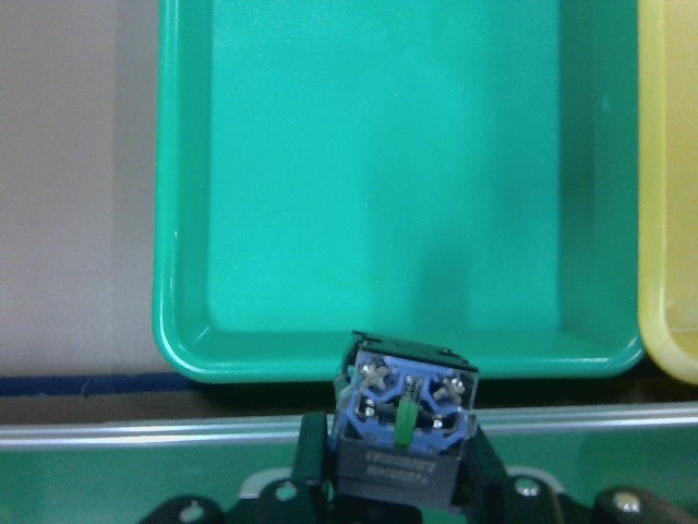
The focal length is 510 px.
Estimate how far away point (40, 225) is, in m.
0.26
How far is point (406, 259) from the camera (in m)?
0.27
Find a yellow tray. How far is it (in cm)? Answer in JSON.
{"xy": [668, 305], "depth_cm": 28.1}
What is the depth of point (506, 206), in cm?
27.7
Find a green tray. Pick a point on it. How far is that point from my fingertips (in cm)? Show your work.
Where the fingertips would meet: pixel (388, 444), depth ≈ 16.0 cm
Green tray: pixel (406, 169), depth ≈ 27.3 cm
Forward = object depth - fingertip depth = 27.3 - 16.0 = 11.3 cm
Right of the fingertips ≈ 1.8 cm
Down from the fingertips ≈ -10.7 cm
Distance = sqrt(forward^2 + right^2 + down^2) = sqrt(11.3^2 + 1.8^2 + (-10.7)^2) = 15.7 cm
